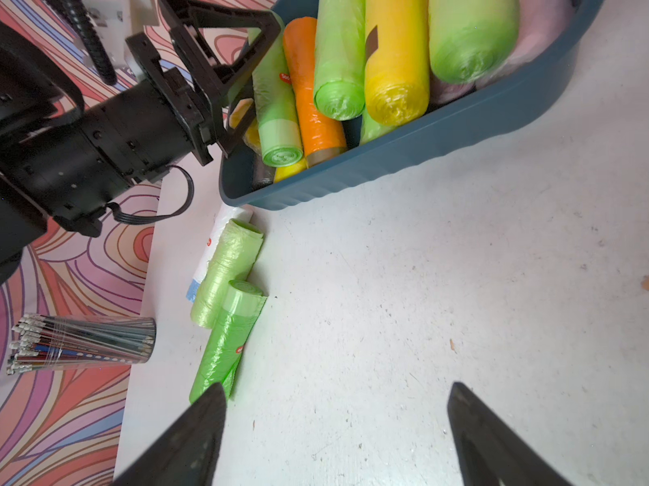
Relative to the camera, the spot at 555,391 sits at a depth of 155mm.
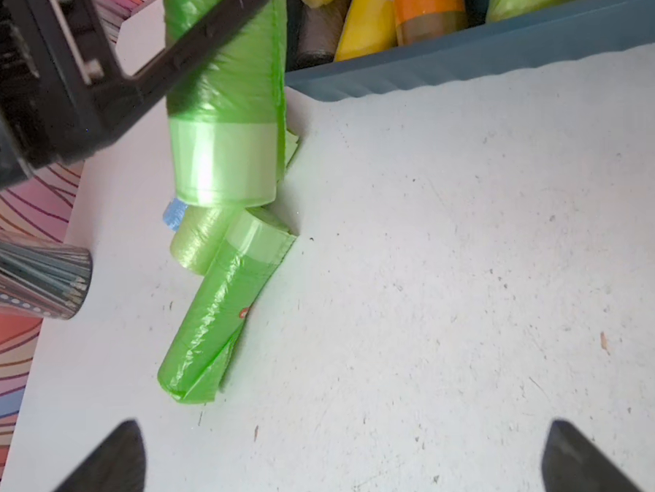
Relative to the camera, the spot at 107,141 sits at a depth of 146mm.
